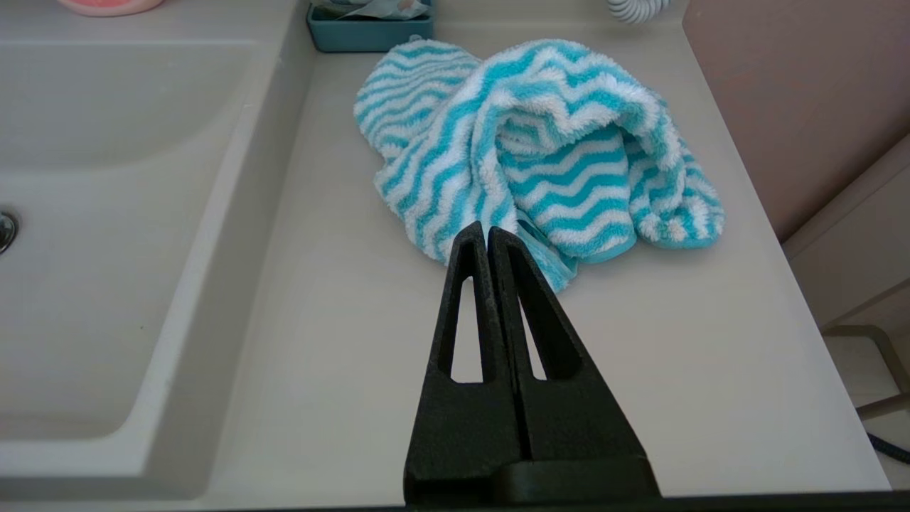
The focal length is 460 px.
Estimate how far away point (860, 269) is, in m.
0.601
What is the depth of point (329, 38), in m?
0.406
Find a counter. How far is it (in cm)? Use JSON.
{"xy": [355, 321], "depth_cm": 29.7}
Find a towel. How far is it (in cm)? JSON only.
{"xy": [540, 142], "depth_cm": 27.0}
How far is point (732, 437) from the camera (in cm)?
25.6
